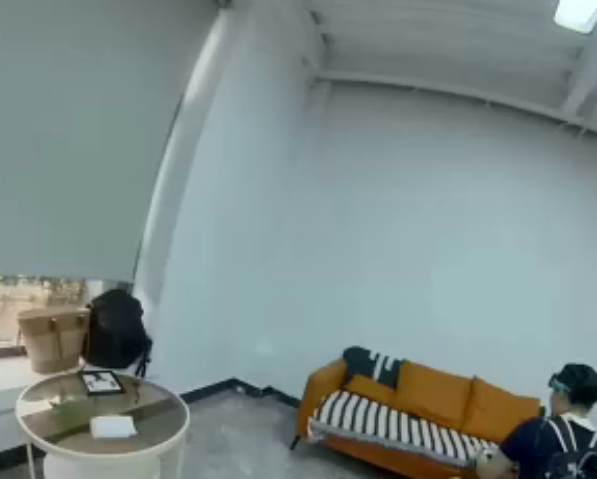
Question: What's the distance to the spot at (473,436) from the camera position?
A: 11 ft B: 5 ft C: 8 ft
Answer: B

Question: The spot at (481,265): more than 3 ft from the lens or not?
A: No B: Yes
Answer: B

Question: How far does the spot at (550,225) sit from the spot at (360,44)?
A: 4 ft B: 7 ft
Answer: B

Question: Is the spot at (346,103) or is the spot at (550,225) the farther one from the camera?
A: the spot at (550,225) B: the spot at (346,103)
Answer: B

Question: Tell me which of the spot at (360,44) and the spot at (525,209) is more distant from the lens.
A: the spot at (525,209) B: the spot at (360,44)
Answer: B

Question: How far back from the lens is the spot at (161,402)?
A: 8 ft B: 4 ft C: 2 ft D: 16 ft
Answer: B

